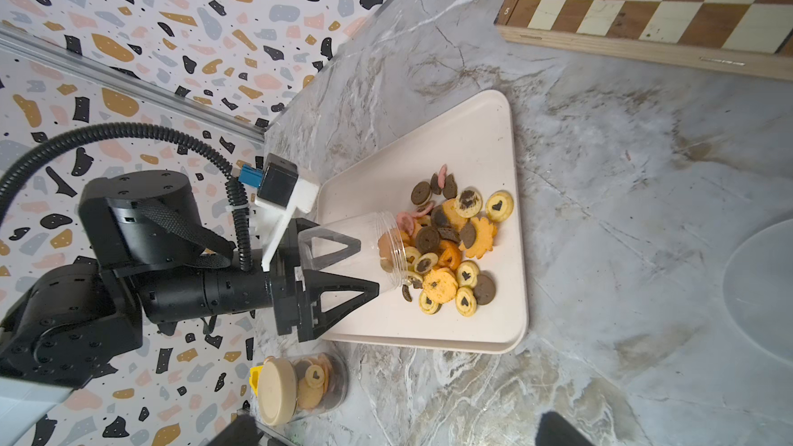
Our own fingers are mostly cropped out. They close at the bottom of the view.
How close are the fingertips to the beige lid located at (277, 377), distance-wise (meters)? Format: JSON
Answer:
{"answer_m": 0.368}
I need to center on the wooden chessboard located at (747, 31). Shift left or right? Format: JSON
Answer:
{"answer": "right"}
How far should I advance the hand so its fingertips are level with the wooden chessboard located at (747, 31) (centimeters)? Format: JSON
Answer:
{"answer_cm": 16.5}
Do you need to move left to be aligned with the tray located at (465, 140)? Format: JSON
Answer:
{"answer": false}
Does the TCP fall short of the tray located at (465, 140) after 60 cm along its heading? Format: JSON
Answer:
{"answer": false}
